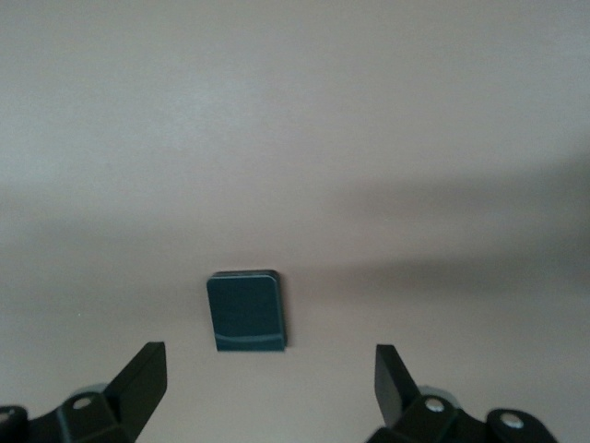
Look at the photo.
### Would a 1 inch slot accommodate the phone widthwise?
No.

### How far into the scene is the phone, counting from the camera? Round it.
14 inches.

